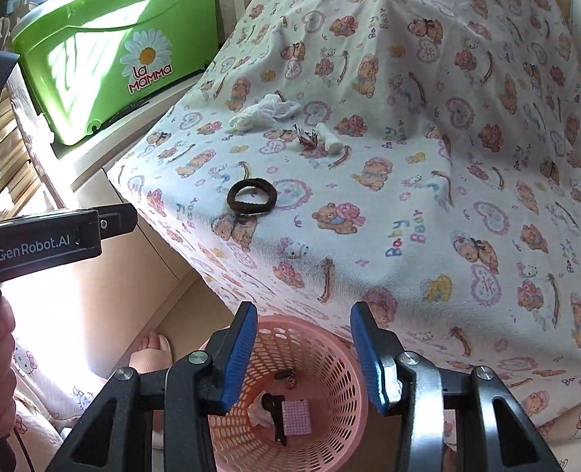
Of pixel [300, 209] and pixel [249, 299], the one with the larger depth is pixel [249, 299].
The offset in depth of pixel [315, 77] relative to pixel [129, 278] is -19 centimetres.
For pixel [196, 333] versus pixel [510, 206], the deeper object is pixel [196, 333].
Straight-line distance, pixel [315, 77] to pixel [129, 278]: 49 centimetres.
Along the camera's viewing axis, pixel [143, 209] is 26 centimetres out.
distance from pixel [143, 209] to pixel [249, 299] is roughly 19 centimetres
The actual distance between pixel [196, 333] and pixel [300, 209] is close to 51 centimetres.
